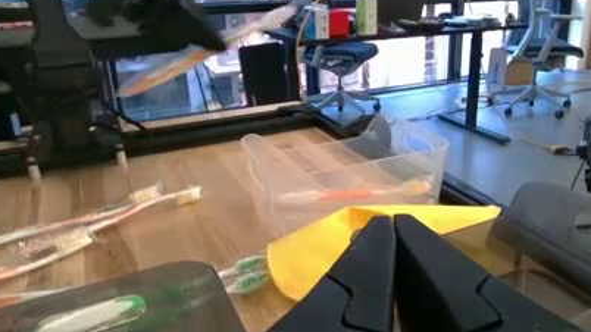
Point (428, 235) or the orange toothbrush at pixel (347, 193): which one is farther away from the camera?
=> the orange toothbrush at pixel (347, 193)
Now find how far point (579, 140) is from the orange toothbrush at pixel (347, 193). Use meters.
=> roughly 3.309 meters
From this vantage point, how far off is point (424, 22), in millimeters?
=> roughly 2789 millimeters
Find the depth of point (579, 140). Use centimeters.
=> roughly 317.0 centimeters
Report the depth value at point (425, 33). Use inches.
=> roughly 108.1 inches
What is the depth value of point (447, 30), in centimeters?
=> roughly 279.6 centimeters
